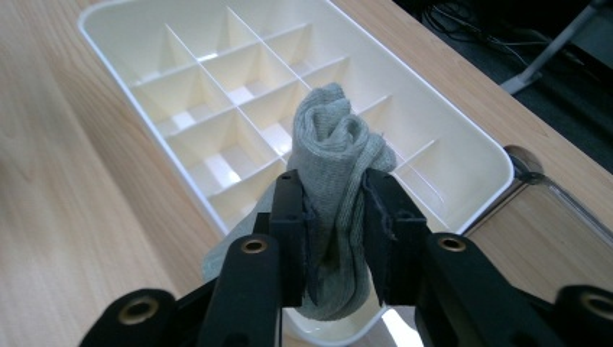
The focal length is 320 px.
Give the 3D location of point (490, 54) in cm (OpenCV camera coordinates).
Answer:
(103.2, -66.4, 174.2)

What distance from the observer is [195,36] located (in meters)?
0.308

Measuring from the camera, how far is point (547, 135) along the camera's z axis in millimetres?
362

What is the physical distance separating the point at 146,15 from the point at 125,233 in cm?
18.2

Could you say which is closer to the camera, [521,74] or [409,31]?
[409,31]

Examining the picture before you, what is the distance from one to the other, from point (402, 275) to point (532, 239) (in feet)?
0.925

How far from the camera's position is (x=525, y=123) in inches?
14.43

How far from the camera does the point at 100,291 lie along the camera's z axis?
21.0 cm

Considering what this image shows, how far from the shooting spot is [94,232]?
22.9 cm

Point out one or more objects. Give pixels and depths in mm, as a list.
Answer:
- rolled grey sock (336,180): 93 mm

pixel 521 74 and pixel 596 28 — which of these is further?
pixel 521 74

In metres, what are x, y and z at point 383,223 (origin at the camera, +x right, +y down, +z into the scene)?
(0.019, 0.012, 0.077)

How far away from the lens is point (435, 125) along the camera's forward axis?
0.262 metres

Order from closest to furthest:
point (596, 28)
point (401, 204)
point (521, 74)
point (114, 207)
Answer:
point (401, 204) → point (114, 207) → point (596, 28) → point (521, 74)

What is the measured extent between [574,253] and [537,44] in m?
1.970

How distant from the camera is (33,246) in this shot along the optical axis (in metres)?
0.218

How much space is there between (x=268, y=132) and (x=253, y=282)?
0.247 meters

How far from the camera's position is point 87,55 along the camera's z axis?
313 mm
